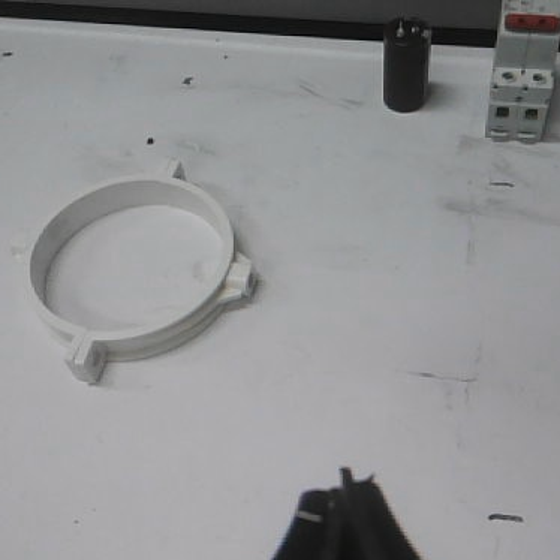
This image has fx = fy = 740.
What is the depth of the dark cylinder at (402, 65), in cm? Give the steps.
Real span ≈ 2.7 cm
Edges: (384, 65), (427, 65)
Span in pixels = 427 - 384 = 43 px
Distance from the camera = focal length * real span / span in pixels = 740 * 2.7 / 43 = 46.5 cm
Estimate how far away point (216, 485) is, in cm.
35.6
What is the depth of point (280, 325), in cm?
40.7
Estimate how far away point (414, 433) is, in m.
0.366
